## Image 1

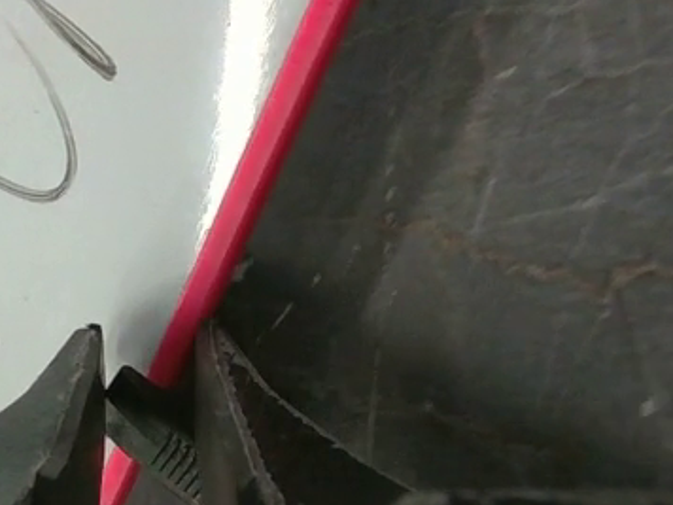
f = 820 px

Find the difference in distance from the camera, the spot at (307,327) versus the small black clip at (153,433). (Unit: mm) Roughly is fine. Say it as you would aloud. Twenty-seven millimetres
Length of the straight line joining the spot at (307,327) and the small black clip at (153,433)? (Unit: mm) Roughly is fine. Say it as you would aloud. Forty millimetres
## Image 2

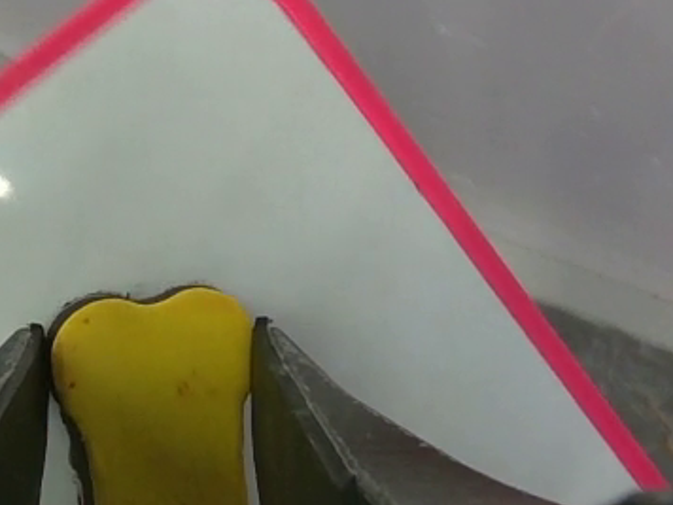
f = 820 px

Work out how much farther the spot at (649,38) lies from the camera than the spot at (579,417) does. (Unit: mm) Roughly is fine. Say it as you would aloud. Eighty-one millimetres
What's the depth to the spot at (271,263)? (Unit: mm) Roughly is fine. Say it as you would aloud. One hundred seventy-four millimetres
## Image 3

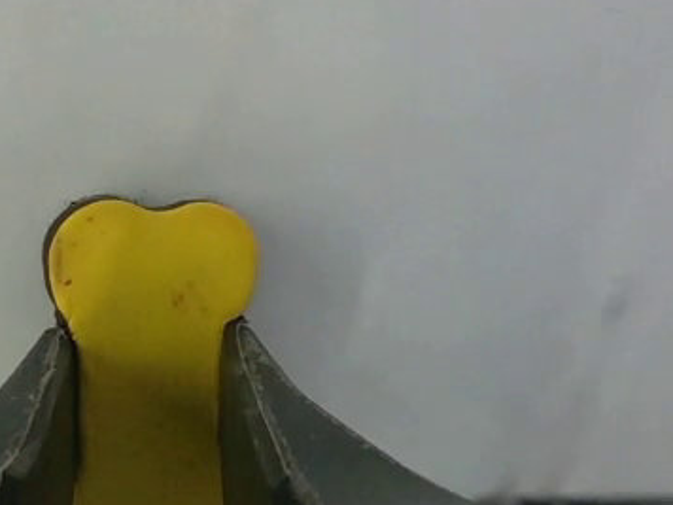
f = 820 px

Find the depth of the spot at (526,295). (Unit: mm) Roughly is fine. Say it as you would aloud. Two hundred twelve millimetres
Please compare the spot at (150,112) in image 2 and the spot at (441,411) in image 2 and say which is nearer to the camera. The spot at (150,112) in image 2
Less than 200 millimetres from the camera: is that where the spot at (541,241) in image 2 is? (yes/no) No
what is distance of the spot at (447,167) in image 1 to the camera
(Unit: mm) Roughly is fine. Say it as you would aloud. One hundred forty millimetres
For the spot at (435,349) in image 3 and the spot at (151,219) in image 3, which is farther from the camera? The spot at (435,349) in image 3
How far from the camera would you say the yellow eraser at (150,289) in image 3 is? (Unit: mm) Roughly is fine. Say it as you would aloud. One hundred thirty-four millimetres
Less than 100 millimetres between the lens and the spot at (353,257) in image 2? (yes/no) No
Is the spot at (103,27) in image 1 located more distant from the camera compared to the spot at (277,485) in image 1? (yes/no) Yes
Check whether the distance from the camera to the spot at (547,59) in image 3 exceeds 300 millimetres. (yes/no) No
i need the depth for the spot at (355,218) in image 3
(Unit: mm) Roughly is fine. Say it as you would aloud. One hundred ninety-four millimetres
